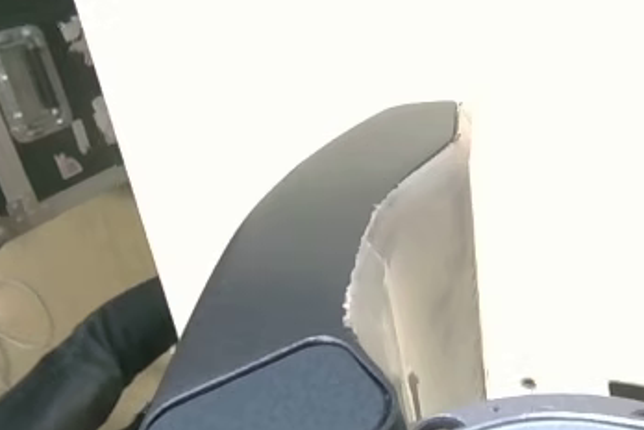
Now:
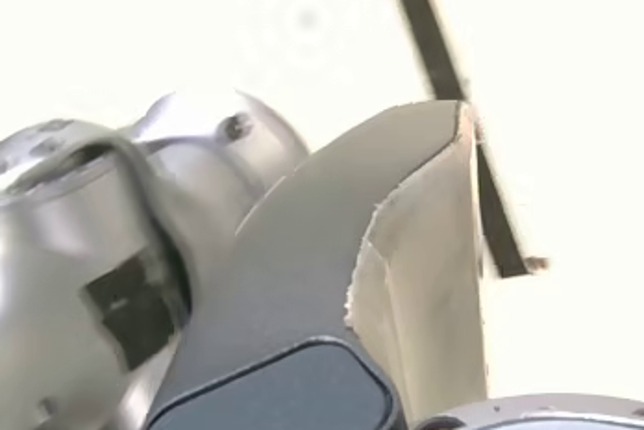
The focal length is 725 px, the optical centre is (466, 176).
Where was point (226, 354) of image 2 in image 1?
on the gripper
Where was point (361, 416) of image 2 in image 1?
on the gripper
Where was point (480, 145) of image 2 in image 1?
out of view
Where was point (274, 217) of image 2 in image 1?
on the gripper
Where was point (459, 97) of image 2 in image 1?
out of view
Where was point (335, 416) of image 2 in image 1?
on the gripper
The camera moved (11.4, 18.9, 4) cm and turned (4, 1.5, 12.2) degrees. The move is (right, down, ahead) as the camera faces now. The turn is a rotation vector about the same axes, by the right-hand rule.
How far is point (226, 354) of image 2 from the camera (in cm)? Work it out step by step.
In image 1: it moves with the camera, so can't triangulate
Estimated depth ≈ 7.3 cm
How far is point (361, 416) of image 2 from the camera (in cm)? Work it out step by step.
In image 1: it moves with the camera, so can't triangulate
Estimated depth ≈ 6.5 cm
